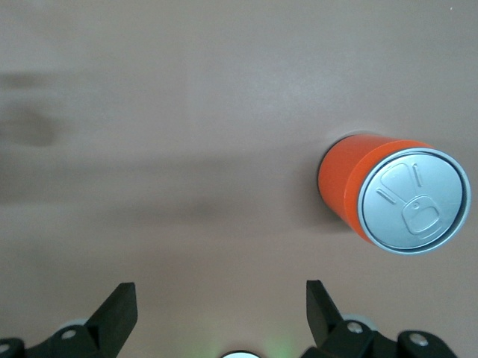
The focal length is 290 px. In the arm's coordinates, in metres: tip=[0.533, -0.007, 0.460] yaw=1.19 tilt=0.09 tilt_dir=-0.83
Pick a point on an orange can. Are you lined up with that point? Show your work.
Orange can: pixel (400, 192)
Where the gripper would land: (241, 166)
Offset right in the image ≈ 0.236 m
Offset up in the image ≈ -0.011 m
Image right, in the arm's axes = (cos(yaw), sin(yaw)) = (cos(1.19), sin(1.19)) = (0.372, 0.928)
Image up, in the arm's axes = (-sin(yaw), cos(yaw)) = (-0.928, 0.372)
Move = offset right · image right + offset up · image up = 0.236 · (0.372, 0.928) + (-0.011) · (-0.928, 0.372) = (0.098, 0.215) m
Target = tip + move = (0.533, -0.007) + (0.098, 0.215) = (0.631, 0.208) m
Distance to move = √(0.098² + 0.215²) = 0.236 m
Lined up (within 0.02 m)? 0.236 ≥ 0.02, so no
